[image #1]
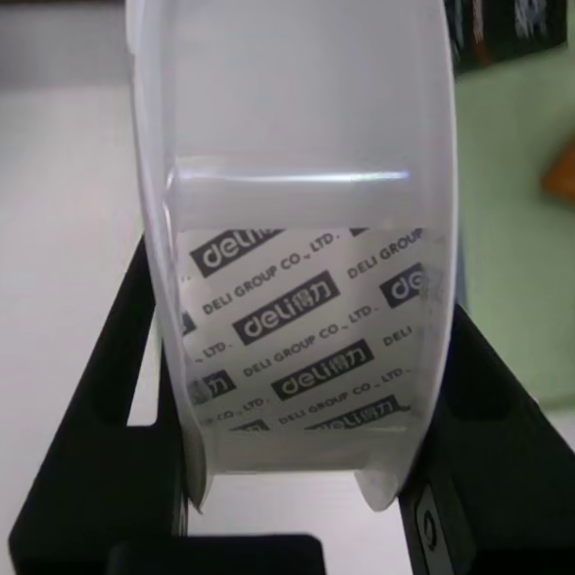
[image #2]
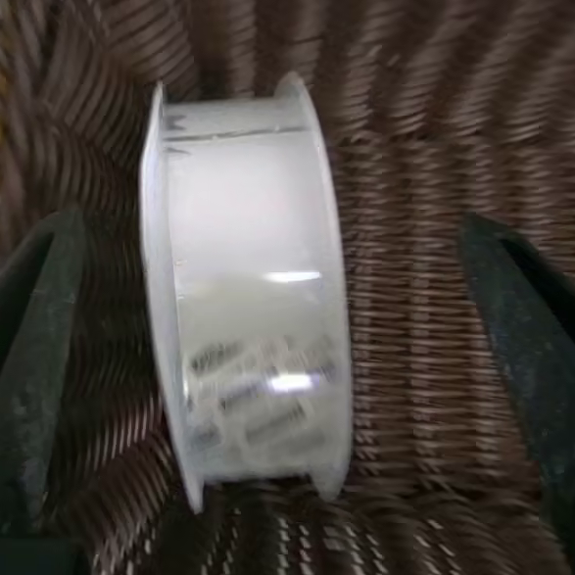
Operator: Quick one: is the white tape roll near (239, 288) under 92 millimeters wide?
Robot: Yes.
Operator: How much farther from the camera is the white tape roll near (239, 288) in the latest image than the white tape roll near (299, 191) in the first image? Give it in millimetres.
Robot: 49 millimeters.
